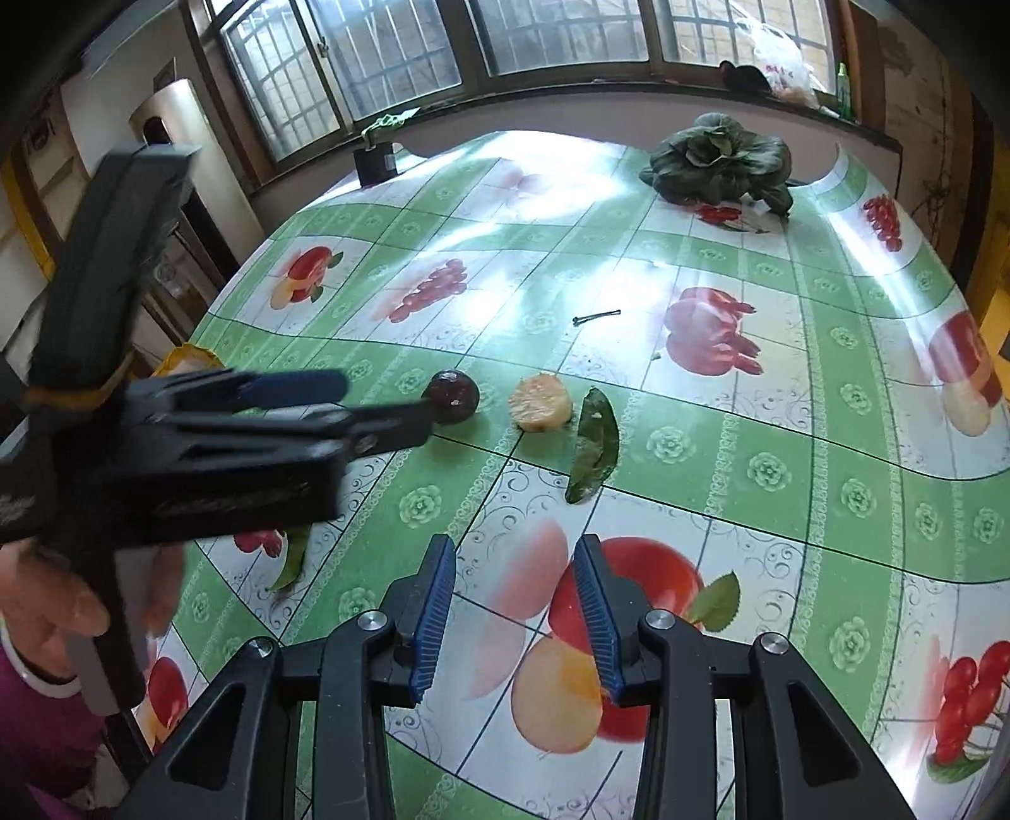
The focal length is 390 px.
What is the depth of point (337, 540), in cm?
18.1
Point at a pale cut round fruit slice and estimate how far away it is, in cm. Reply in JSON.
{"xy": [538, 402], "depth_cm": 18.5}
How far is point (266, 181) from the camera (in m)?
1.377
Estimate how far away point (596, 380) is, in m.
0.203
